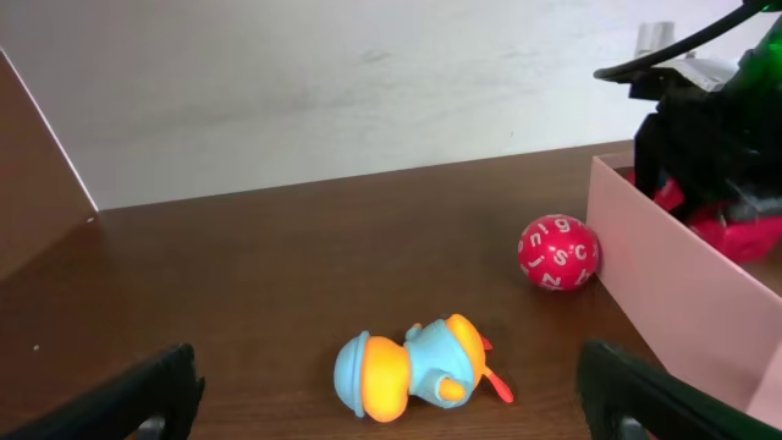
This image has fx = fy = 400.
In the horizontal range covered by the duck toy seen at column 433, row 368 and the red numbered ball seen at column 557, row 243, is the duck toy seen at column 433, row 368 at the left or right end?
left

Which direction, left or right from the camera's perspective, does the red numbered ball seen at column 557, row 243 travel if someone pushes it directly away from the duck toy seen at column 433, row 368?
right

